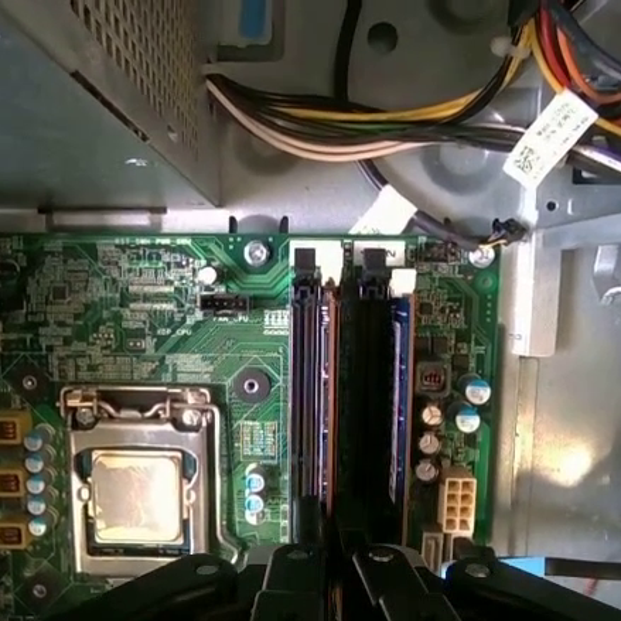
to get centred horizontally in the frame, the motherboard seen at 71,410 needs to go right.
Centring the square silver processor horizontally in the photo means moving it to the right.
